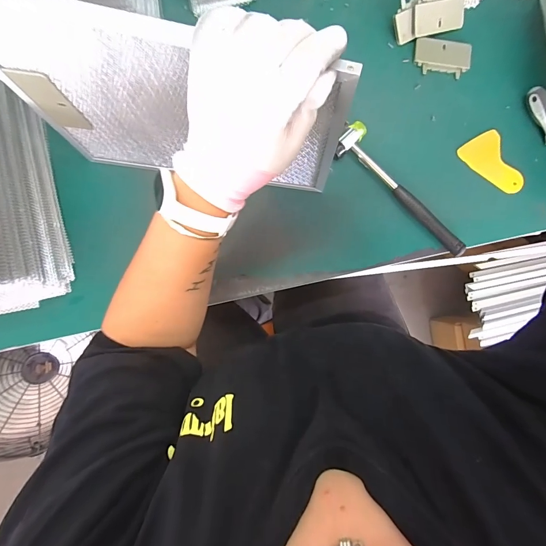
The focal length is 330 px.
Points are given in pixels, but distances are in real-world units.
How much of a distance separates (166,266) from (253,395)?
137mm

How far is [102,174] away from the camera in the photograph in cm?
51.1

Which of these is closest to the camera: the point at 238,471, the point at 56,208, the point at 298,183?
the point at 238,471

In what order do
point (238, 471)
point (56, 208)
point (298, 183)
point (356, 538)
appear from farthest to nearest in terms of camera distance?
1. point (56, 208)
2. point (298, 183)
3. point (238, 471)
4. point (356, 538)

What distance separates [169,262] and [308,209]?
0.828ft

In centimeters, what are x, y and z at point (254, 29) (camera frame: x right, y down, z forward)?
(-1.1, -15.7, 20.5)

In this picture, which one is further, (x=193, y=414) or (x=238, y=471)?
(x=193, y=414)

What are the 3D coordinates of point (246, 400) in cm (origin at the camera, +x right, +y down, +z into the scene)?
(-2.0, 10.4, 27.5)

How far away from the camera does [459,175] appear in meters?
0.474

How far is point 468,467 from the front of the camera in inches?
7.35

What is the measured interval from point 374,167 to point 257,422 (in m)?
0.373

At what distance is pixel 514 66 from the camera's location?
462 millimetres

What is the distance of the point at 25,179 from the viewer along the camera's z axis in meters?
0.445

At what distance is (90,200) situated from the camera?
50.3cm

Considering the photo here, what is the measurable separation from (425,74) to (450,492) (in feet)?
1.757

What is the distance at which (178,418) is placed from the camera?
28.3cm

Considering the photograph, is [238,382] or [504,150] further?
[504,150]

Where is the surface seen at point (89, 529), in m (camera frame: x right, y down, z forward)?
(-0.107, 0.150, 0.209)

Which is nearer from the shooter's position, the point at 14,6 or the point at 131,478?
the point at 131,478

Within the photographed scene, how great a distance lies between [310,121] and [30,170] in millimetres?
413

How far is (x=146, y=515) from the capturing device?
0.216 m

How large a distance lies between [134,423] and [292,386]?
0.124 metres

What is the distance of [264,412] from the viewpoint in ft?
0.852
